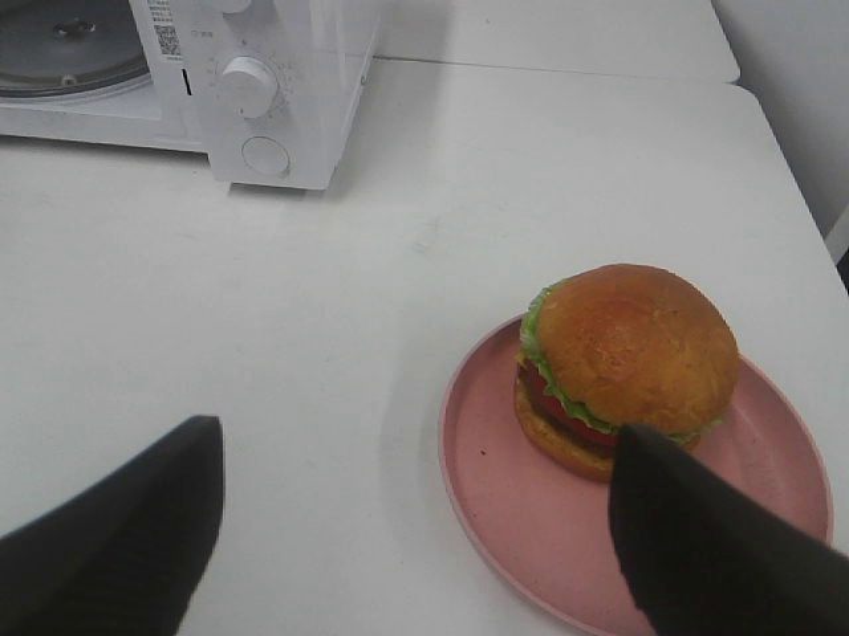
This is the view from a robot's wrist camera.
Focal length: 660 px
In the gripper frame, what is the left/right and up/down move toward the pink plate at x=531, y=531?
Translate 5.9 cm right and 17.0 cm down.
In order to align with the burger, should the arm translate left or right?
That's right.
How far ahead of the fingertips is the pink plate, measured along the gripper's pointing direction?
I'd say 18.0 cm.
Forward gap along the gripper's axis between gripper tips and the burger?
The burger is 18.3 cm ahead.
